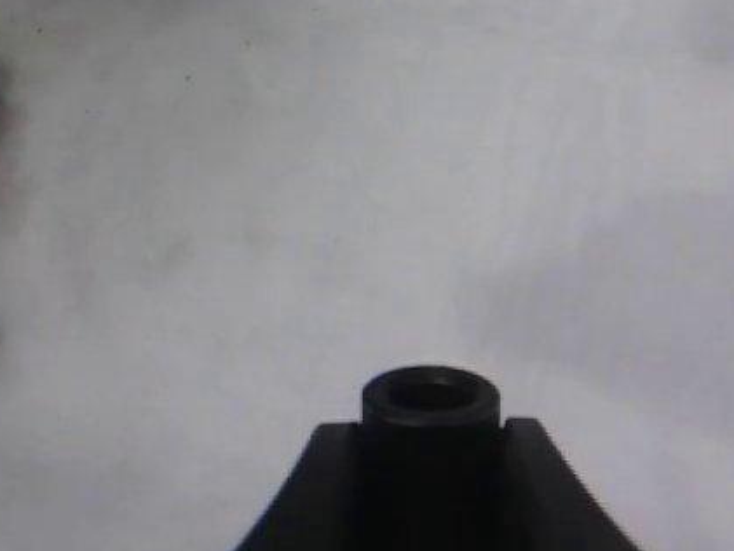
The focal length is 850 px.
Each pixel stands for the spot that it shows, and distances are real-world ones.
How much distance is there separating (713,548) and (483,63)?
0.150 m

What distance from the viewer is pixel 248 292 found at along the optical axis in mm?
249

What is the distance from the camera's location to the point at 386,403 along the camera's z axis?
10.8cm

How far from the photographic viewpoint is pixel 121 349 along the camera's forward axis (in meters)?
0.251

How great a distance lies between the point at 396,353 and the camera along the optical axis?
0.244 meters

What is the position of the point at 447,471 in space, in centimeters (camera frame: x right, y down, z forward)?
(1.0, 2.3, 10.2)

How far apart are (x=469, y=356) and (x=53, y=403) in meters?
0.119

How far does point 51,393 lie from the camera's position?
0.829 ft

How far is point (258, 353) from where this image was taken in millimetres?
248

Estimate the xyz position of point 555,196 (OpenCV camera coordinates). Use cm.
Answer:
(5.4, -2.3, 24.2)

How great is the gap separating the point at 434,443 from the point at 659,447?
155mm

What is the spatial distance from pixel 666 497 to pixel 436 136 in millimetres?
120

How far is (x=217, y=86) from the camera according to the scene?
252mm

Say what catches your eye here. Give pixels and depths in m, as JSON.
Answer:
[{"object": "upright black sleeve", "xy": [424, 541], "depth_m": 0.104}]

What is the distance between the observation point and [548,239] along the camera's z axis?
0.792 ft
